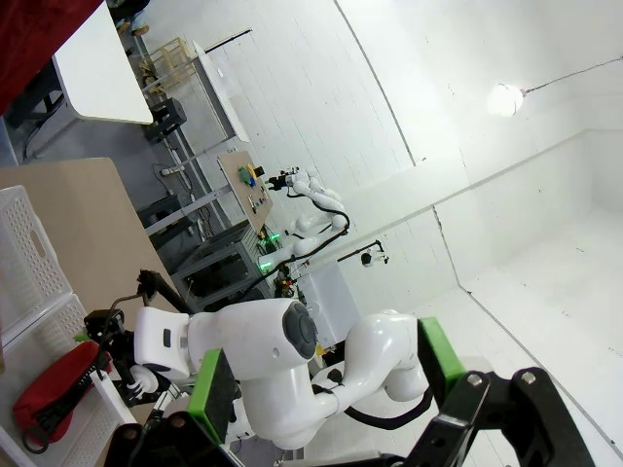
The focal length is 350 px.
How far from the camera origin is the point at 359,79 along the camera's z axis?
3.78 metres

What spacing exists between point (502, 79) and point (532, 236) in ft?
7.01

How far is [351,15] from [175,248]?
10.733 feet

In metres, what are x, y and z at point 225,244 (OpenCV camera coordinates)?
(-0.635, 0.027, 2.771)

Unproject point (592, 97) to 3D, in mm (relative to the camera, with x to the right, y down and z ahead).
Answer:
(3702, -1849, 3168)

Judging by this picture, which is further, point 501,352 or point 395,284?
point 395,284

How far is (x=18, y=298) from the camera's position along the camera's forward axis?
0.47 m

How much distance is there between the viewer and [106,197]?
0.96 m

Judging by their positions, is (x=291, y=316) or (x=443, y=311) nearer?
(x=291, y=316)

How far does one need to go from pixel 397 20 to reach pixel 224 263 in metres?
3.35

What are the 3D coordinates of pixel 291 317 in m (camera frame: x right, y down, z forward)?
(-0.014, 0.082, 0.374)

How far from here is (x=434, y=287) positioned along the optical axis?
4476 mm

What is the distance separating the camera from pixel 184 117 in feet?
11.33

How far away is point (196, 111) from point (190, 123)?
0.555 ft

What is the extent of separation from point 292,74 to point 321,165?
3.801ft

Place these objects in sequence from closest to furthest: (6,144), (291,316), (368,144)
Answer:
1. (291,316)
2. (6,144)
3. (368,144)

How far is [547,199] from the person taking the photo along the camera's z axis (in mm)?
3967

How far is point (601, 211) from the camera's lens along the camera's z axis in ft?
12.63

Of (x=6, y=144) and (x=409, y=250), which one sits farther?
(x=409, y=250)

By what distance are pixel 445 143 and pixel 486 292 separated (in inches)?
75.67

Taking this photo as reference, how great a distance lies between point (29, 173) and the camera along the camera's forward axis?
628 mm

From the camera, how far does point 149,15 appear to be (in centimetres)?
374.5

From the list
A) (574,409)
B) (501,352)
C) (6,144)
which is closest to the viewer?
(6,144)
